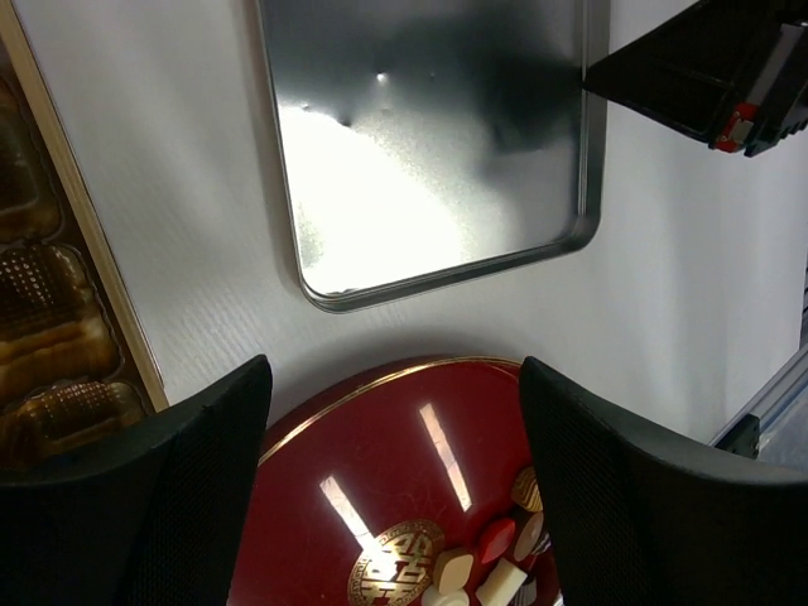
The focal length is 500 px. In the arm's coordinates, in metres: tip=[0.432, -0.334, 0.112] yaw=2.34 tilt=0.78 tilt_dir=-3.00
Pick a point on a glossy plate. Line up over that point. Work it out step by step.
Glossy plate: at (397, 466)
Spot straight below the gripper: (291, 297)
Gap right in the image ≈ 0.058 m
Gap up in the image ≈ -0.108 m
Image right, in the arm's axes = (cos(yaw), sin(yaw)) = (cos(2.34), sin(2.34)) = (-0.696, 0.718)
Image up, in the arm's axes = (-sin(yaw), cos(yaw)) = (-0.718, -0.696)
Move = gap right × image right + gap up × image up = 0.058 × (-0.696, 0.718) + (-0.108) × (-0.718, -0.696) = (0.037, 0.117) m
Goal = tip + move = (0.432, -0.334) + (0.037, 0.117) = (0.469, -0.217) m
Length of the move = √(0.037² + 0.117²) = 0.123 m
Lined up before the move (within 0.02 m)? 0.123 ≥ 0.02, so no
